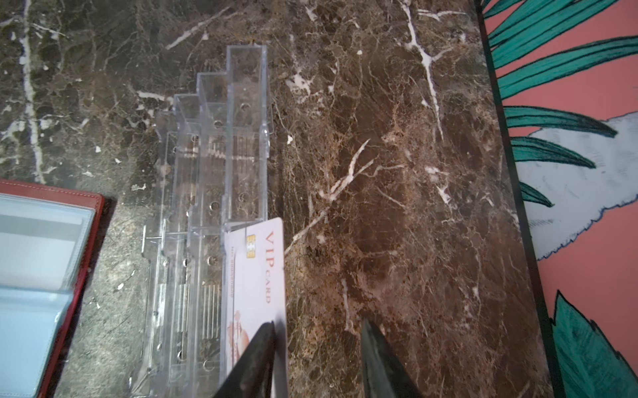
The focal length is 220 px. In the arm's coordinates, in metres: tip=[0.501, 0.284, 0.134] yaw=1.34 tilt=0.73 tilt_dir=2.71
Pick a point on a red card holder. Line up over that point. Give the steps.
Red card holder: at (67, 196)
Going straight down, the gripper lands at: (295, 297)
Error right in the image ≈ -0.194 m
Error up in the image ≈ 0.077 m
Image right, in the arm's axes = (cos(yaw), sin(yaw)) = (cos(1.34), sin(1.34)) = (0.229, 0.973)
Image up, in the arm's axes = (-sin(yaw), cos(yaw)) = (-0.973, 0.229)
Move = error right × image right + error up × image up = -0.194 × (0.229, 0.973) + 0.077 × (-0.973, 0.229) = (-0.119, -0.171) m
Goal = tip + move = (0.501, 0.284) + (-0.119, -0.171) = (0.382, 0.113) m
Distance to move = √((-0.119)² + (-0.171)²) = 0.208 m
Already lined up (within 0.02 m)? 0.208 ≥ 0.02, so no
